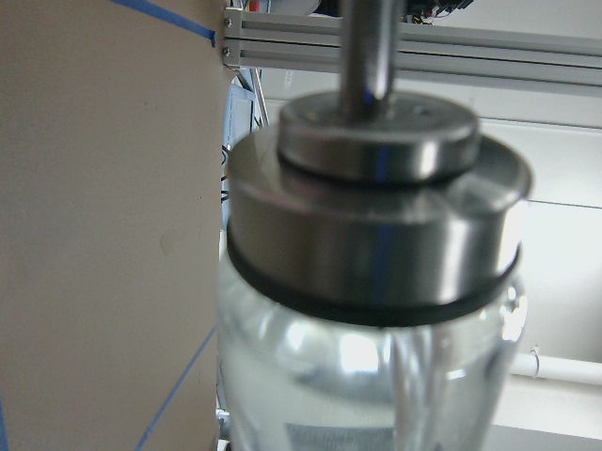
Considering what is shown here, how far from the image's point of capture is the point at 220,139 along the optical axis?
57.5 cm

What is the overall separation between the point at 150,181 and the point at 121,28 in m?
0.128

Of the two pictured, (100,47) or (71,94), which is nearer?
(71,94)

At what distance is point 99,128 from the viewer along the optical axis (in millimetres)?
304

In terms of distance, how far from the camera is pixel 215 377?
0.699 m

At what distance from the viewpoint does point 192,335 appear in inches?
21.77

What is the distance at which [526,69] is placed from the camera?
481mm

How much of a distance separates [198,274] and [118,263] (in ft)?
0.663

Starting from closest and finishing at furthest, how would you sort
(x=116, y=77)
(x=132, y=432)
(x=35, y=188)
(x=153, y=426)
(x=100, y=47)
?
(x=35, y=188) → (x=100, y=47) → (x=116, y=77) → (x=132, y=432) → (x=153, y=426)

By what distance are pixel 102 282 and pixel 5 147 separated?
0.441 feet

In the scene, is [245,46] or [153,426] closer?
[153,426]

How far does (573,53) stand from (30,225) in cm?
53.6

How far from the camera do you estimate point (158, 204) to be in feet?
1.354

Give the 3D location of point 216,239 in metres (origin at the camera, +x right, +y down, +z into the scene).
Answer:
(-0.120, 0.021, 0.612)

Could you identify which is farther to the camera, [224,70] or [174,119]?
[224,70]

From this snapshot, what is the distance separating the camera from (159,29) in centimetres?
37.4

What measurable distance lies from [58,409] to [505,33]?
54.5cm

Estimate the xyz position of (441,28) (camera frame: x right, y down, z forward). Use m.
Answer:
(0.156, -0.219, 0.486)

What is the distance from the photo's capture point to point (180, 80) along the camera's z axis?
429mm

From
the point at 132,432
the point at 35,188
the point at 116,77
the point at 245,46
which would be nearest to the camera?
the point at 35,188

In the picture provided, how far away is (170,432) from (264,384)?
0.342 meters

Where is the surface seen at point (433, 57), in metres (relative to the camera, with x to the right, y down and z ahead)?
(0.148, -0.188, 0.491)

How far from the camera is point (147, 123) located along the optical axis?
14.63 inches
